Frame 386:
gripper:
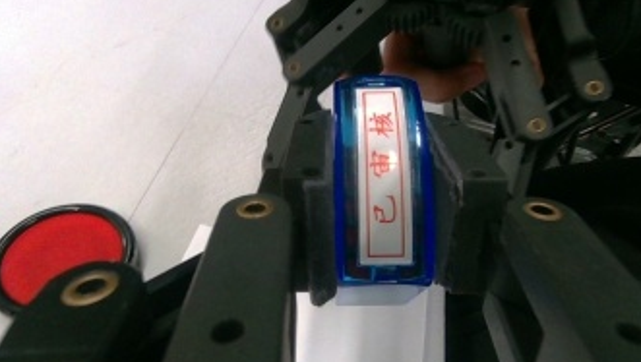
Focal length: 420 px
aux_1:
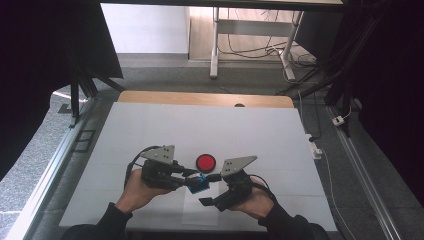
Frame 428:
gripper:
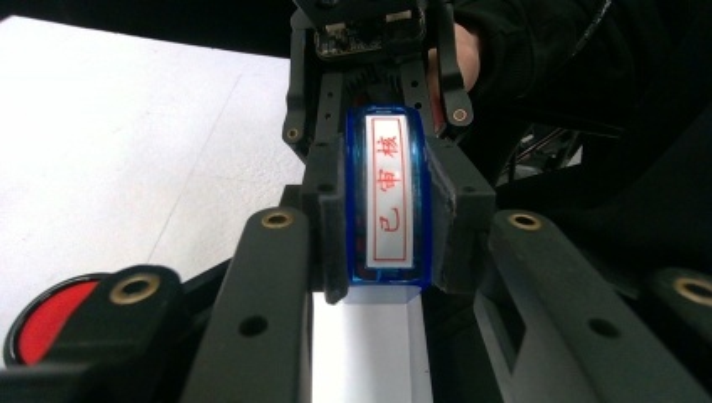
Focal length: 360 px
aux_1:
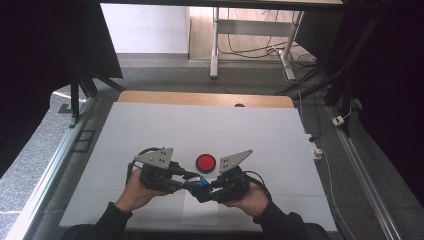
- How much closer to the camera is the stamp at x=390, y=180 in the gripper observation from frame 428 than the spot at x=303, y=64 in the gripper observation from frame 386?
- 6.2 cm
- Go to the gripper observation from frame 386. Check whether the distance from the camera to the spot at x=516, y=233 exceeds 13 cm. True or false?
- false
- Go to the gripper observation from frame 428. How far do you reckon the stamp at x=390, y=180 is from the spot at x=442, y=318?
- 19.1 cm
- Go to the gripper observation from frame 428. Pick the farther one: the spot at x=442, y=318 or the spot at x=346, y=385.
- the spot at x=442, y=318
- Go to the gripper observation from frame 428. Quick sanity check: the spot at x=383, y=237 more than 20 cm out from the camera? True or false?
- false
